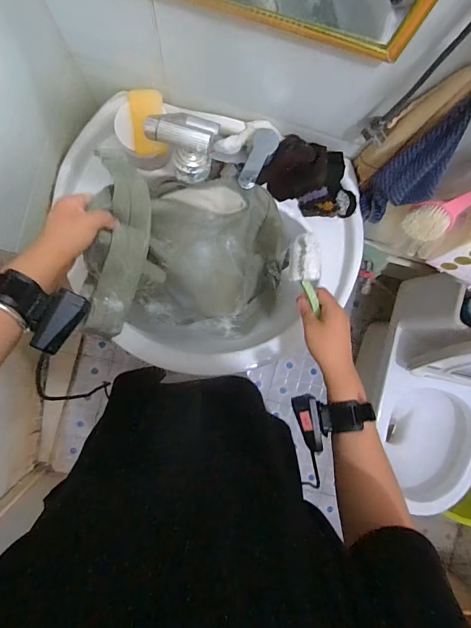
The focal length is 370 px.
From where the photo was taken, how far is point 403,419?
1220 mm

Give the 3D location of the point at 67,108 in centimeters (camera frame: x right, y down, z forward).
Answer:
(-26.6, -32.4, 58.5)

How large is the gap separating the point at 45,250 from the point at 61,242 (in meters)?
0.019

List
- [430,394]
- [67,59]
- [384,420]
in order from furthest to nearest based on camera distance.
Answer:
[430,394] > [384,420] > [67,59]

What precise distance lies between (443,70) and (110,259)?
440mm

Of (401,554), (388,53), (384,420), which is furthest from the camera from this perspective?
(384,420)

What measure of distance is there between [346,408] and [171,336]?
13.23 inches

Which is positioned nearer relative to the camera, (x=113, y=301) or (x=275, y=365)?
(x=113, y=301)

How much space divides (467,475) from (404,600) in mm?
921

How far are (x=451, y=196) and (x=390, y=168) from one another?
0.097 m

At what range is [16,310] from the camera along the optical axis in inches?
15.04

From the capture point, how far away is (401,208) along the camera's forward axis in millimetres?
615

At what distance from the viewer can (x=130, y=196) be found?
1.522 feet

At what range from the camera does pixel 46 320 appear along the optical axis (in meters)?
0.396

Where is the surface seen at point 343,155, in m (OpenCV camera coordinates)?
(0.185, -0.272, 0.635)

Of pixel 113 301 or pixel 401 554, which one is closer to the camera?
pixel 401 554

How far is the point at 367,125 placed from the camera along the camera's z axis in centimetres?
51.8

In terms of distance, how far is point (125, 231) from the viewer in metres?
0.474

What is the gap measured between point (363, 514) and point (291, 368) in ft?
0.878

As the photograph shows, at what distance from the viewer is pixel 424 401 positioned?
1.186 m

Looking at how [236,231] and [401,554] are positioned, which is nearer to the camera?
[401,554]

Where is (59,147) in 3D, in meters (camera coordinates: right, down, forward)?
(-0.283, -0.268, 0.596)

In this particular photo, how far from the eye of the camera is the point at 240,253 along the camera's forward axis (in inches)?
25.74
